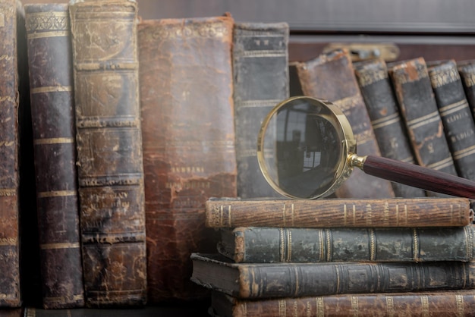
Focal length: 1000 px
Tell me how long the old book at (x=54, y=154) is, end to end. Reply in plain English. A ruler laid along the old book at (x=54, y=154) would read about 24.7 cm.
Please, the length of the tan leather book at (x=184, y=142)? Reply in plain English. Judging from the image, the tan leather book at (x=184, y=142) is about 23.5 cm long.
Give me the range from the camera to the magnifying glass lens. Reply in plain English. The distance between the lens and the magnifying glass lens is 80.7 cm.
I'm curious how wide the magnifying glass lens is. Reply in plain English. For the magnifying glass lens, the width is 8.0 cm.
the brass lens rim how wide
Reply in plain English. For the brass lens rim, the width is 8.1 cm.
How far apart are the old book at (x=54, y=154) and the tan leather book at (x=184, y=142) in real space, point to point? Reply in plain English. The Euclidean distance from the old book at (x=54, y=154) to the tan leather book at (x=184, y=142) measures 10.7 cm.
